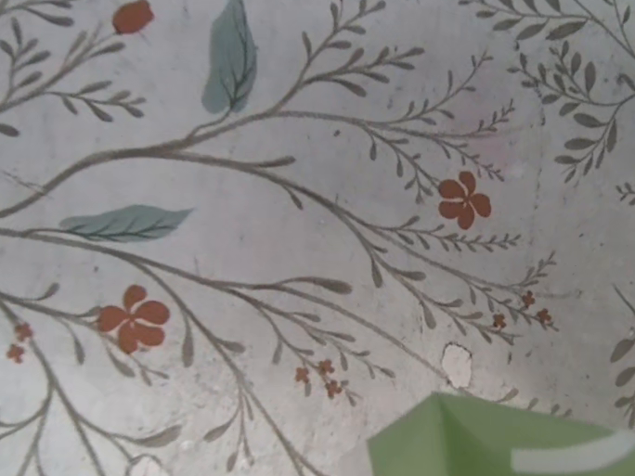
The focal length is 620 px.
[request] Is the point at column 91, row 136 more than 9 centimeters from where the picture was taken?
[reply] yes
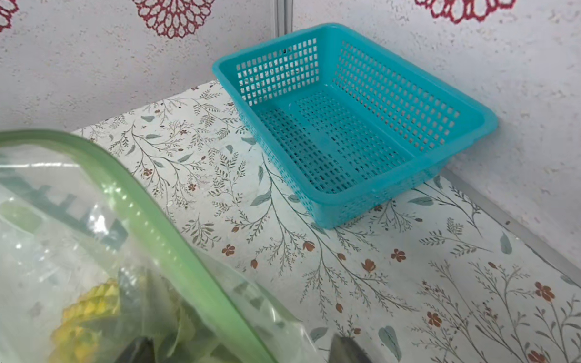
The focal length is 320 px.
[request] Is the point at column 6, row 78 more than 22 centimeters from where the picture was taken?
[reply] yes
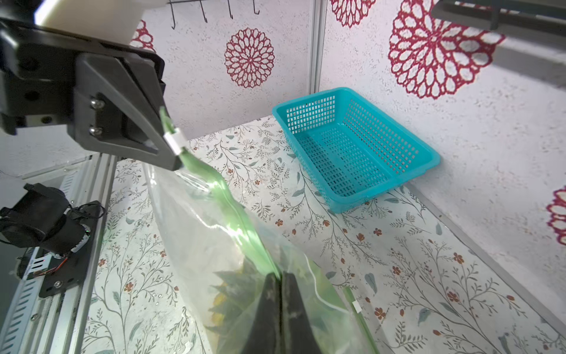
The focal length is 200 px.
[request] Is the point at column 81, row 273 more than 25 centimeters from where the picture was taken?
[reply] yes
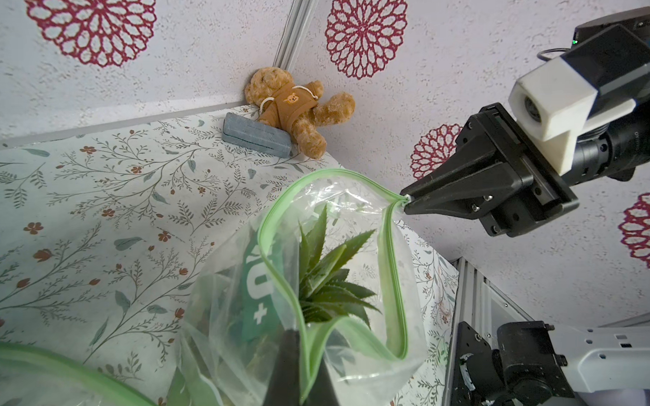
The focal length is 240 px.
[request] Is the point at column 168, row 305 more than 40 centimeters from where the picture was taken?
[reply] no
